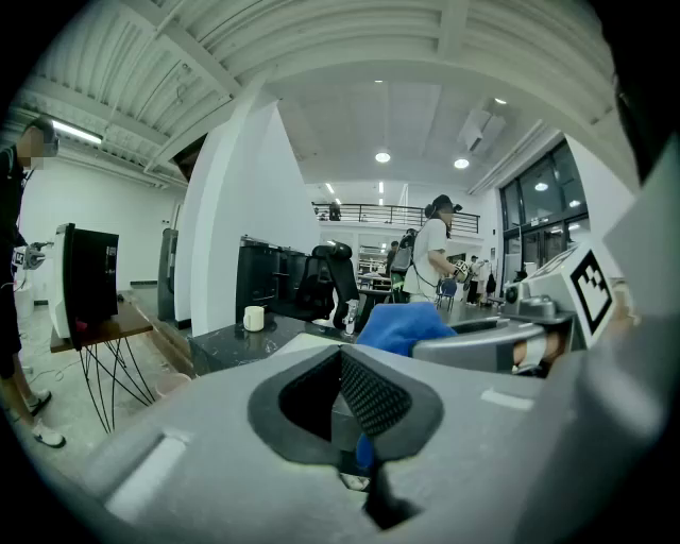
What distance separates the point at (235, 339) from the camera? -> 52.9 centimeters
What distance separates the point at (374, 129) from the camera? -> 474.3 centimeters
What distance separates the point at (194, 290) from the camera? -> 84.5 centimeters
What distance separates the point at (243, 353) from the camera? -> 45.8 centimeters
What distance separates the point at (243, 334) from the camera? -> 58.8 centimeters
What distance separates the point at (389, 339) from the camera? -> 12.8 centimeters
